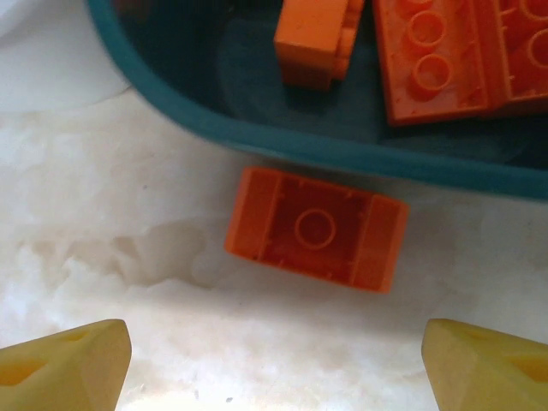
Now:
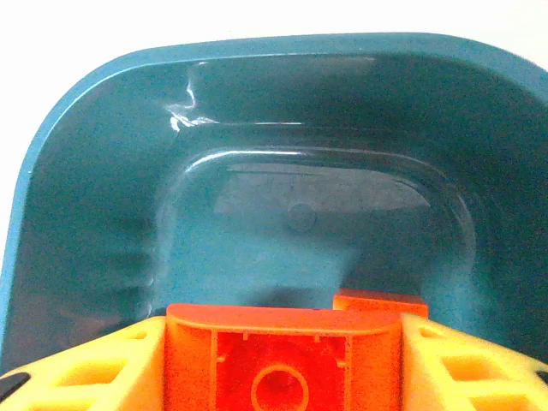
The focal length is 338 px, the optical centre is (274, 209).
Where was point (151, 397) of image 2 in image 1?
moved
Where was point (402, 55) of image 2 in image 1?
out of view
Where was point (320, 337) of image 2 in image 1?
moved
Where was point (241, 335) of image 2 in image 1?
moved
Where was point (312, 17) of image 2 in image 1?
out of view
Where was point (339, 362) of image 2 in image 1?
moved
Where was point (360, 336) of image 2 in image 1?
moved
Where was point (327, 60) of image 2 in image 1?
out of view
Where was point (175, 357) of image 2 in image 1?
moved
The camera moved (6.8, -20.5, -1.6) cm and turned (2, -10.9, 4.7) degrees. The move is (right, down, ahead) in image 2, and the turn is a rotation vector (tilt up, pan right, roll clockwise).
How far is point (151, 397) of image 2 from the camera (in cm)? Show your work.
Match in image 1: it moved, so can't triangulate
Estimated depth ≈ 7.4 cm
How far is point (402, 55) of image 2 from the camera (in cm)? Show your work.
Match in image 1: out of view, so can't triangulate
Estimated depth ≈ 7.6 cm
